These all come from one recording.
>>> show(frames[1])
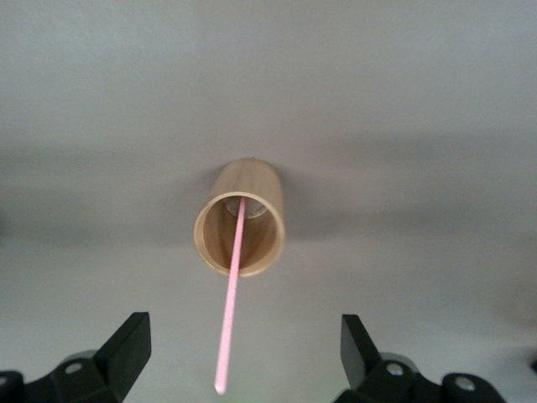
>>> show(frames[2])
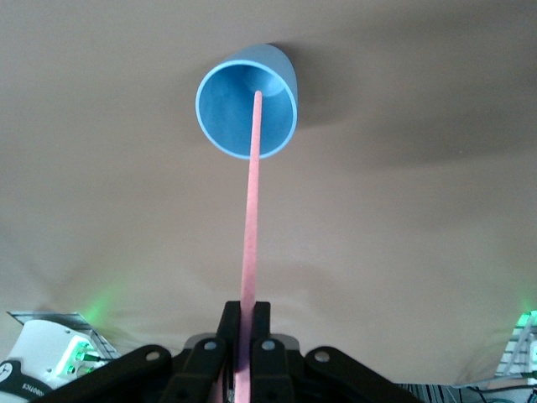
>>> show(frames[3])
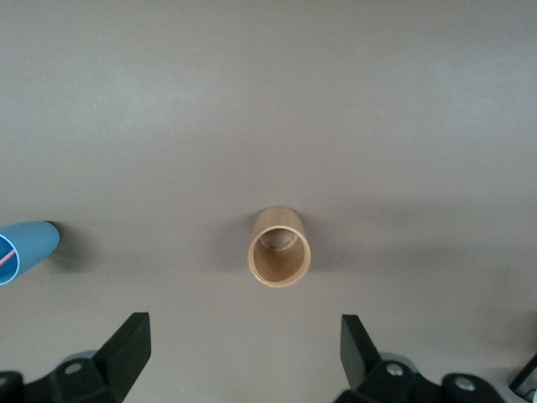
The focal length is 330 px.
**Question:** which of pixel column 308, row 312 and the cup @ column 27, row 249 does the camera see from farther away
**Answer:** pixel column 308, row 312

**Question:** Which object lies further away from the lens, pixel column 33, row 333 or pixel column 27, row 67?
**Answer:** pixel column 33, row 333

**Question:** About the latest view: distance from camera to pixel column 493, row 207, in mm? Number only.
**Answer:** 519

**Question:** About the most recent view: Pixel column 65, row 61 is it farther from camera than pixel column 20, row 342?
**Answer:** no

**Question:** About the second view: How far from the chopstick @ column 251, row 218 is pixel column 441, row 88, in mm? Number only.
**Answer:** 253

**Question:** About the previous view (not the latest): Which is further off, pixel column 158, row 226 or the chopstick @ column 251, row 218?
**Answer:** pixel column 158, row 226

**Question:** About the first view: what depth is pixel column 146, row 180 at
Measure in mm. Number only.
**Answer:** 395

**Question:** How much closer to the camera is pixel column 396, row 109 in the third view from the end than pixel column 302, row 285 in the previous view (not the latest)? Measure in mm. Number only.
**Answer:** 168

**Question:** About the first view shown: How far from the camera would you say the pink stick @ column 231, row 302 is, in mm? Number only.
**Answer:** 267

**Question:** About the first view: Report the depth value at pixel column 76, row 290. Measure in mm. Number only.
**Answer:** 455

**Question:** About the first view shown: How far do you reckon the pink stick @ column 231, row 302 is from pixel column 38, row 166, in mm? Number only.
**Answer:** 304

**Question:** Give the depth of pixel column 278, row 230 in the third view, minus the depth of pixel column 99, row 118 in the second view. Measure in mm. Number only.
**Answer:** 138

